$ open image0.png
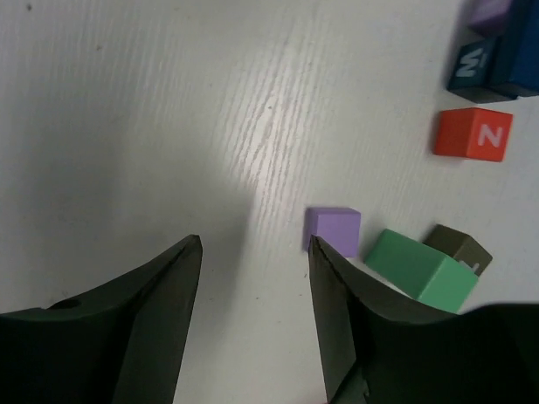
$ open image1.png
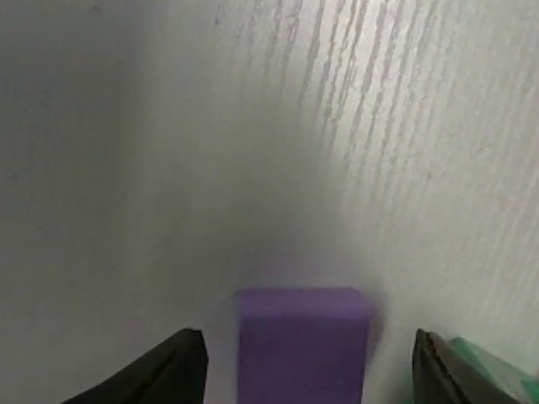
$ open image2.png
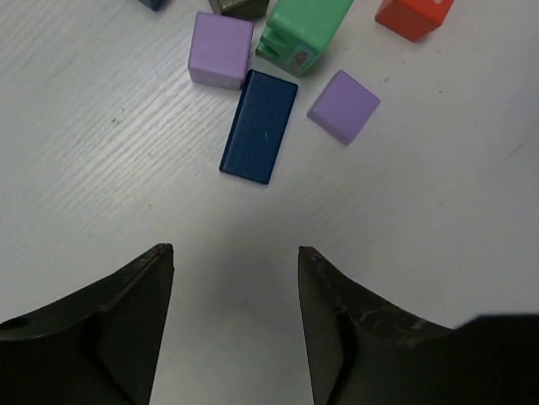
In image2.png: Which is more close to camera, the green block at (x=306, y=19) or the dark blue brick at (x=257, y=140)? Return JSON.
{"answer": "green block"}

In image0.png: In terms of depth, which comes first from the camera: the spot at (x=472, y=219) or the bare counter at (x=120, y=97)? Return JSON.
{"answer": "bare counter at (x=120, y=97)"}

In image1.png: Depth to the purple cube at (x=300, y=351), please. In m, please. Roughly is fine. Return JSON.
{"answer_m": 0.15}

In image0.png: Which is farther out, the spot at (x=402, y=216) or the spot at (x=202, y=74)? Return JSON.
{"answer": "spot at (x=402, y=216)"}

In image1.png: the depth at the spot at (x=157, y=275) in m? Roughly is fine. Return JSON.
{"answer_m": 0.16}

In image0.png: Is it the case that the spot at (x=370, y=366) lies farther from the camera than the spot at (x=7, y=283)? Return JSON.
{"answer": false}

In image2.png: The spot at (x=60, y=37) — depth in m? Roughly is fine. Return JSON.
{"answer_m": 0.22}

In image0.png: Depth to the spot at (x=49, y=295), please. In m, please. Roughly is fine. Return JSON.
{"answer_m": 0.19}

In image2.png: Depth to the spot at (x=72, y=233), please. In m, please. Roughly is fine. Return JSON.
{"answer_m": 0.23}

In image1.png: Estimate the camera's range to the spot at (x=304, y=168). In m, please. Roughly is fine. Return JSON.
{"answer_m": 0.15}

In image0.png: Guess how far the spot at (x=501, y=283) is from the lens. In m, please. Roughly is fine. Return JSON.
{"answer_m": 0.27}

